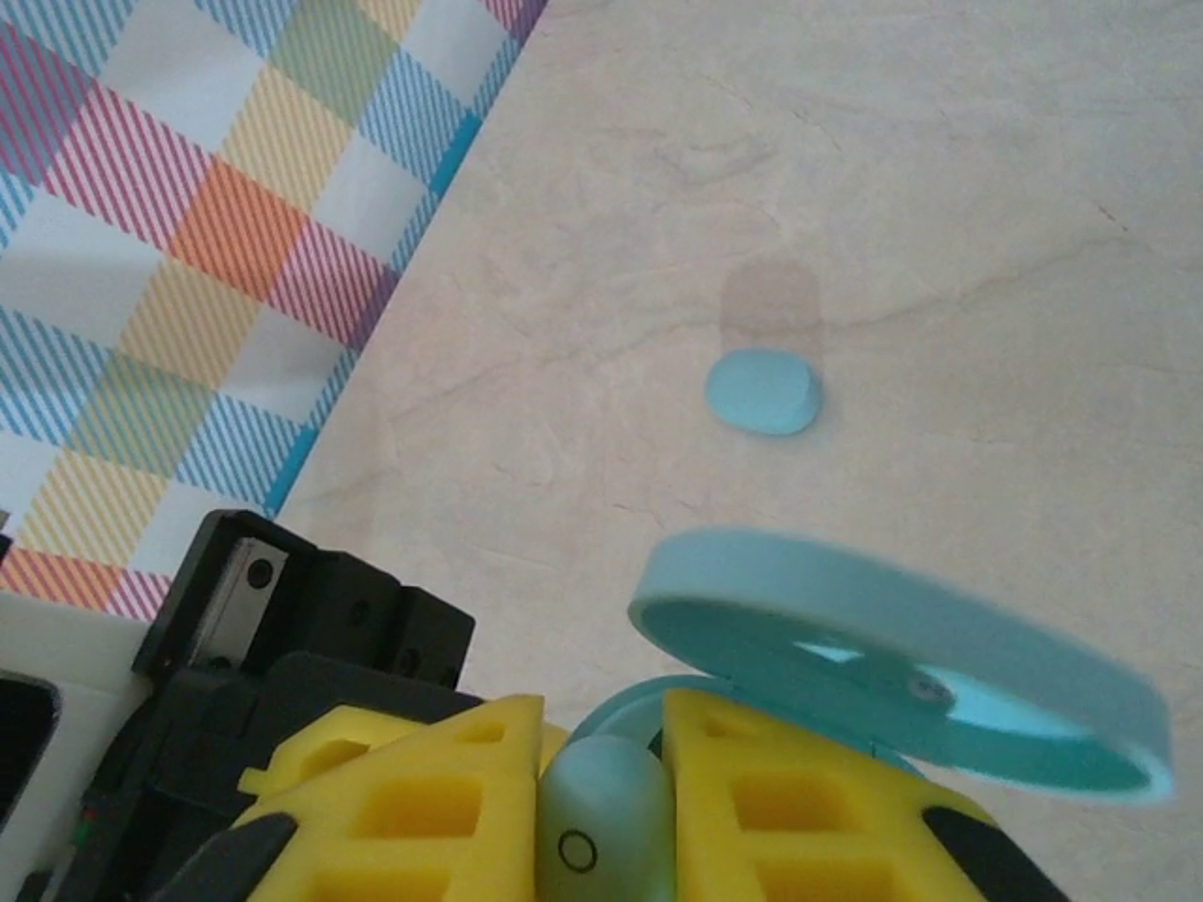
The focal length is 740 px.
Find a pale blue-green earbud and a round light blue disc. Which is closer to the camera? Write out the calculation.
Pale blue-green earbud: pixel (608, 825), depth ≈ 6.7 cm
Round light blue disc: pixel (762, 389), depth ≈ 37.3 cm
Comparison: 6.7 < 37.3
Closer: pale blue-green earbud
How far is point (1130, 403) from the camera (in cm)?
29.7
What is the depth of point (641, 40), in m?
0.571
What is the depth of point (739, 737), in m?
0.077
